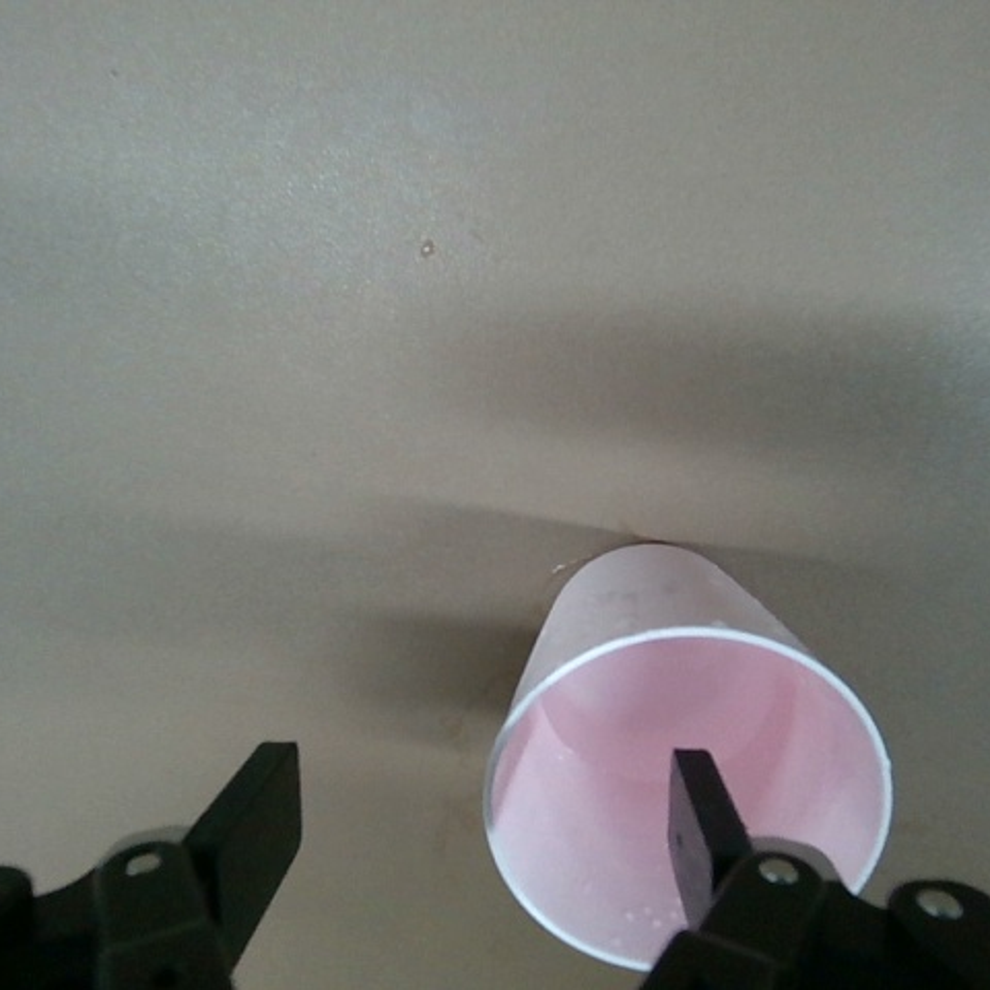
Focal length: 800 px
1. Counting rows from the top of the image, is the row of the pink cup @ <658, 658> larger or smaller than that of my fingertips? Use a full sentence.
The row number is smaller for the pink cup @ <658, 658>.
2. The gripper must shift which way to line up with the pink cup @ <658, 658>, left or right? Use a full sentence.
To grasp the pink cup @ <658, 658>, the jaws have to slide right.
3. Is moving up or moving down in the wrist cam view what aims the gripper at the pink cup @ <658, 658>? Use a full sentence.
Aiming the end effector at the pink cup @ <658, 658> requires, in the camera image, a move up.
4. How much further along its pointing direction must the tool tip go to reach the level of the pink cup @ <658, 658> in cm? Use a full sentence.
The forward offset of the pink cup @ <658, 658> from the gripper's fingertips along the approach axis is 6.6 cm.
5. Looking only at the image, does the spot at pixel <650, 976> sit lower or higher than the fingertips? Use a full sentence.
The spot at pixel <650, 976> is lower in the image.
